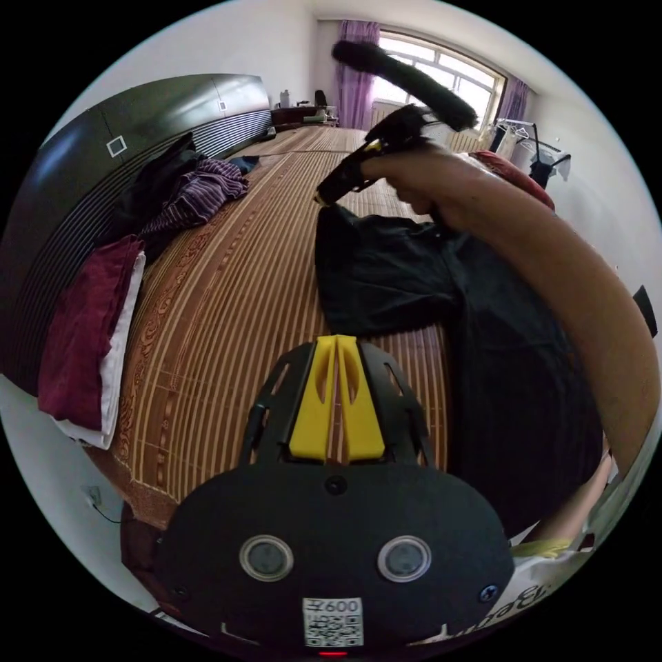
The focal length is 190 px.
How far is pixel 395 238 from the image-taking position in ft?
1.096

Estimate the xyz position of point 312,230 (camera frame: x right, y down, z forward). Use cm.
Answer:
(-4.3, -21.1, 34.7)

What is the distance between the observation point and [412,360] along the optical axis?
0.809 ft

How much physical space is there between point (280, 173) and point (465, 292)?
2.101ft

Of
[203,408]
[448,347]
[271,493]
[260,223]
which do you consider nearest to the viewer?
[271,493]

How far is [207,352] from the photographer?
9.15 inches

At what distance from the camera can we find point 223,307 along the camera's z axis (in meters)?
0.263

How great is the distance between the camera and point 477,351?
248 mm

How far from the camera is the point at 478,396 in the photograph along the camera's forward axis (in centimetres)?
22.2

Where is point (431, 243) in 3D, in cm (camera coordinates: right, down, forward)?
(20.0, -19.4, 34.5)

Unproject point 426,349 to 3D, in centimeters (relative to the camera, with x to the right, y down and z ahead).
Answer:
(12.9, 1.7, 25.4)

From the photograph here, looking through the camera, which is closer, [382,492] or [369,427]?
[382,492]

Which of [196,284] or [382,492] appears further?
[196,284]

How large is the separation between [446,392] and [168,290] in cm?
48.8

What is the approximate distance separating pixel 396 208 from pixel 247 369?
1.588 ft

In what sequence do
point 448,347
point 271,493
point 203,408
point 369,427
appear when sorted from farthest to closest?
point 448,347, point 203,408, point 369,427, point 271,493

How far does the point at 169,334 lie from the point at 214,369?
0.111m

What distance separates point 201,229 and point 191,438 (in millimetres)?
435

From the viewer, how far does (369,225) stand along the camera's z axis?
0.345 m

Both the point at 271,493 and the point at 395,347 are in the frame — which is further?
the point at 395,347

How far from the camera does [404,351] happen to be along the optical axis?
0.252 meters

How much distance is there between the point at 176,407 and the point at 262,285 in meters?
0.219

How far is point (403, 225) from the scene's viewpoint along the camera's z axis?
0.357 metres
